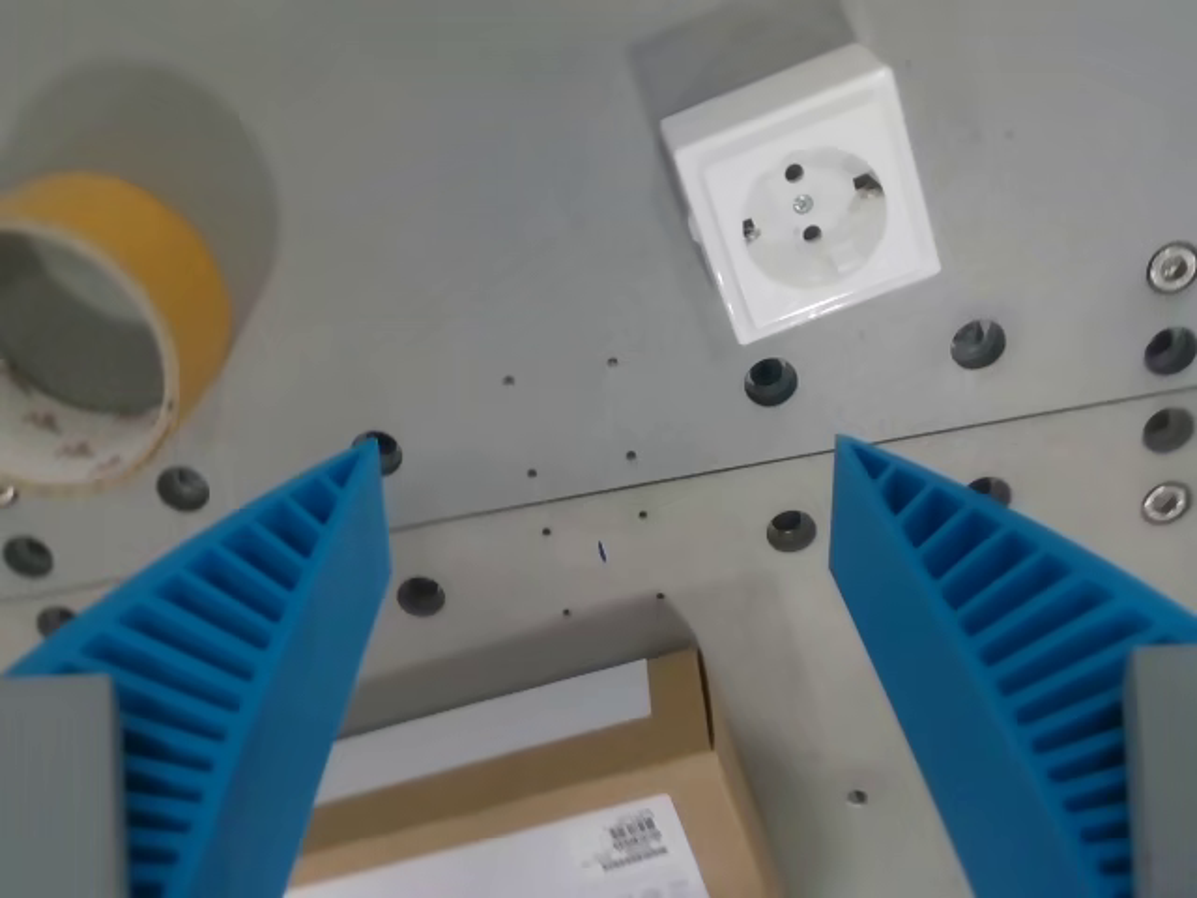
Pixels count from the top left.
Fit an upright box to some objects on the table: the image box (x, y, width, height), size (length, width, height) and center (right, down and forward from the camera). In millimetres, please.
1. white power socket: [662, 45, 277, 299], [62, 61, 52], [58, -78, 336] mm

